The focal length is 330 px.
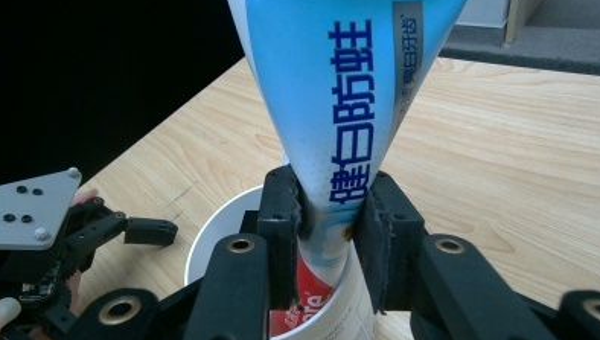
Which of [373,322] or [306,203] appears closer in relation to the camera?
[306,203]

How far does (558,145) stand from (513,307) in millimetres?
247

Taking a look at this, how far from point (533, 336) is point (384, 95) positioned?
0.046m

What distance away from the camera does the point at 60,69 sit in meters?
1.065

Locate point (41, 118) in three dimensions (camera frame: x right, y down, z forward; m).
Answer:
(-0.858, -0.172, 1.083)

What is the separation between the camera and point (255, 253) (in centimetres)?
6.7

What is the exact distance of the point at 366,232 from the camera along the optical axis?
8.5 cm

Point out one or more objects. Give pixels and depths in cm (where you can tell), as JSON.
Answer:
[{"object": "tube", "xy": [355, 104], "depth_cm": 6.4}, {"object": "cup", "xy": [210, 237]}]

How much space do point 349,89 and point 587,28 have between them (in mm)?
1536

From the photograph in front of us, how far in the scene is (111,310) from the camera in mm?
55

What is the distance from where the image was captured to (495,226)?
0.216 meters

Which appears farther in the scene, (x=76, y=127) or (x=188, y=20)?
(x=188, y=20)

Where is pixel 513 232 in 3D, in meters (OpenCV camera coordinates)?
(0.136, 0.040, 0.210)

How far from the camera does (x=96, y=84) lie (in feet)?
3.825

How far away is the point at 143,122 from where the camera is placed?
1361 millimetres

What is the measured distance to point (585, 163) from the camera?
8.92 inches

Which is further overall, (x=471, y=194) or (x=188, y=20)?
(x=188, y=20)

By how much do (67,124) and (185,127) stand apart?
997 mm
